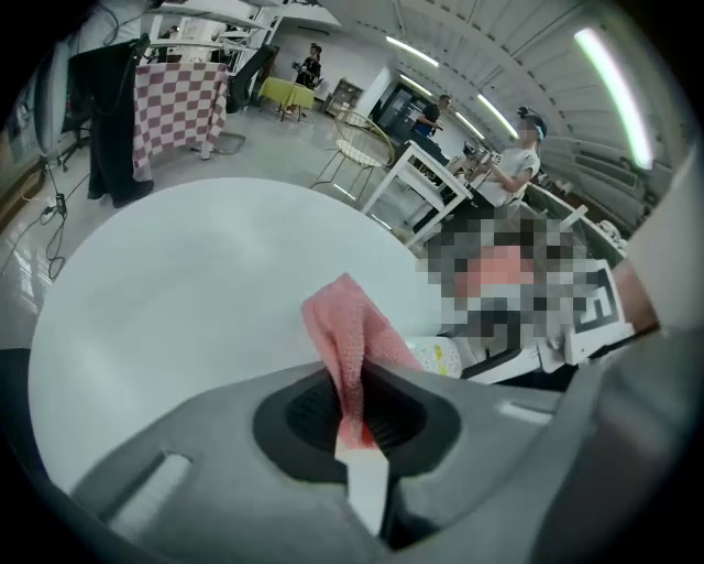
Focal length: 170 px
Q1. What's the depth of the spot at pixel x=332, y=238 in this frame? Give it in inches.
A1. 8.4 in.

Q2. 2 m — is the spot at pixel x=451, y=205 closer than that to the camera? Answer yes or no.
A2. Yes.

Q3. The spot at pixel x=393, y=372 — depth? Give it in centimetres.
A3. 7.7 cm.

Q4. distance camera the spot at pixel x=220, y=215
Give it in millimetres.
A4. 141 mm.

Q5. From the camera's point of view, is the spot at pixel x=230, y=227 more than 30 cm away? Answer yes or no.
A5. No.

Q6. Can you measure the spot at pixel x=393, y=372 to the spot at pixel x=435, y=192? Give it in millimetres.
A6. 1569 mm.

